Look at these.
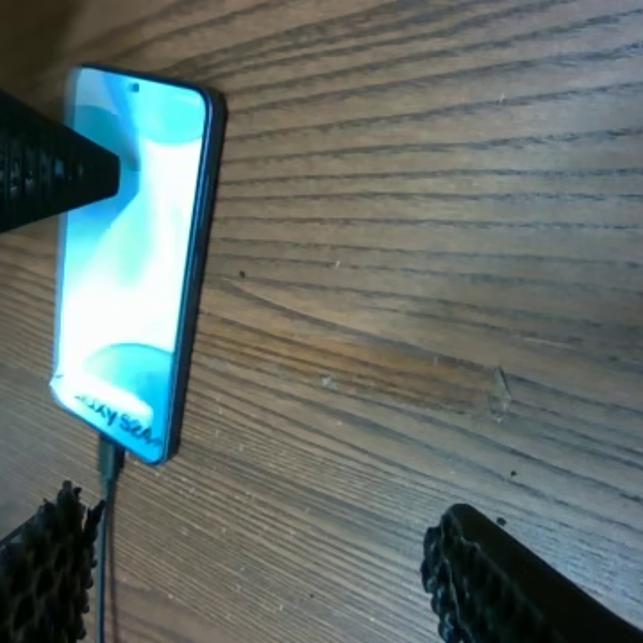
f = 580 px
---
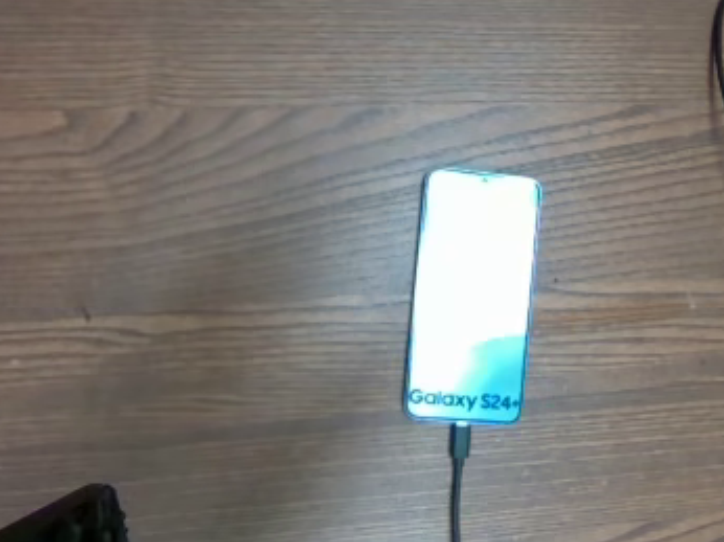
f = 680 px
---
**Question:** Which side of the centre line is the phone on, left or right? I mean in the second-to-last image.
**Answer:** left

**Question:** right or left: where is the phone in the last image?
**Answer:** right

